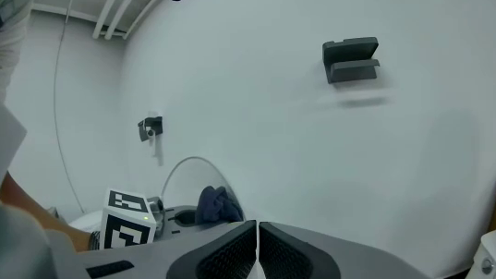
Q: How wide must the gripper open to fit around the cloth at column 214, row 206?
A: I'd say 6cm.
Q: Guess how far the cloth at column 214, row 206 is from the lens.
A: Somewhere near 21cm.
